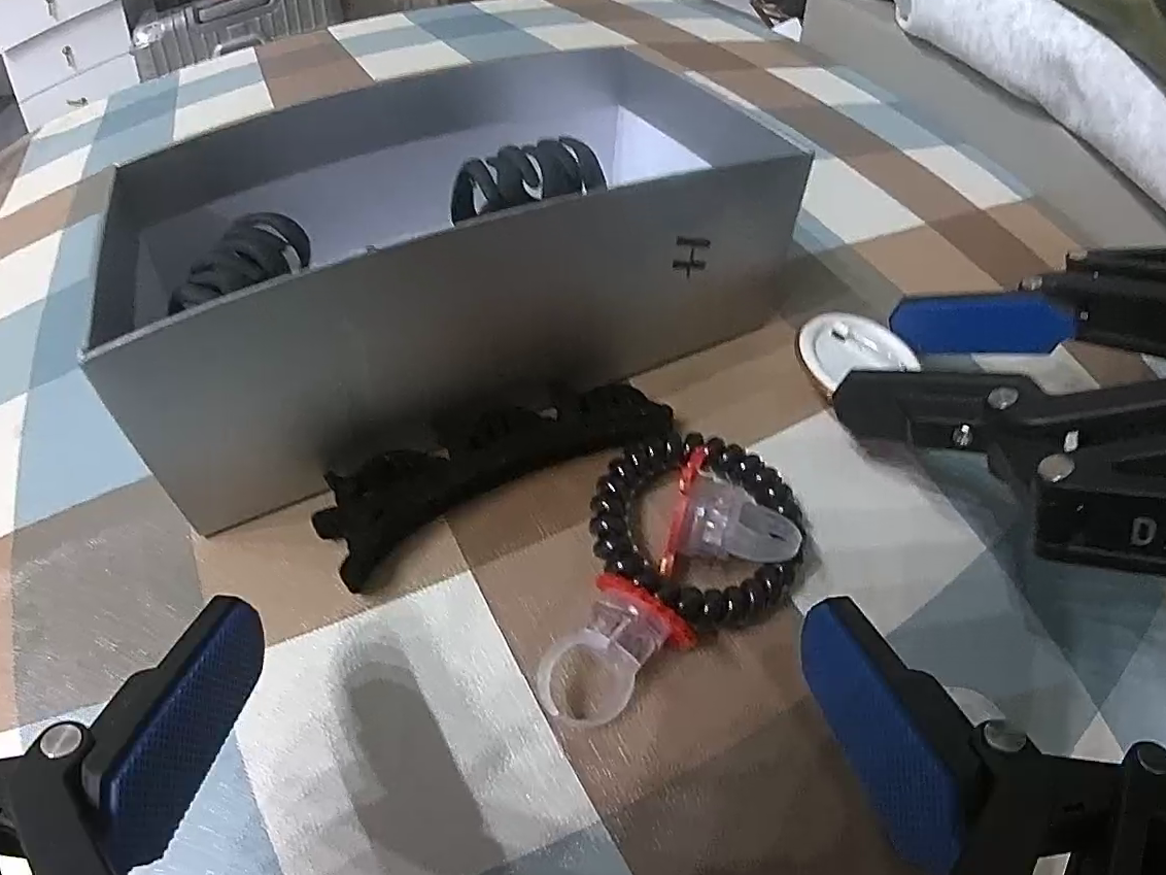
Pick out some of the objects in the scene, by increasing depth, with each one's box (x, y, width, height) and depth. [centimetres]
gray box: [82, 49, 728, 485], 12.3 cm
clear plastic pacifier: [536, 573, 159, 154], 12.8 cm
clear plastic pacifier: [665, 475, 138, 89], 13.1 cm
black hair clip: [313, 383, 360, 211], 14.2 cm
black coiled hair tie: [169, 212, 142, 102], 15.0 cm
black beaded bracelet: [590, 433, 215, 199], 15.4 cm
black coiled hair tie: [451, 136, 156, 88], 17.5 cm
white drawer cabinet: [3, 1, 128, 101], 102.2 cm
white drawer cabinet: [20, 54, 120, 77], 113.9 cm

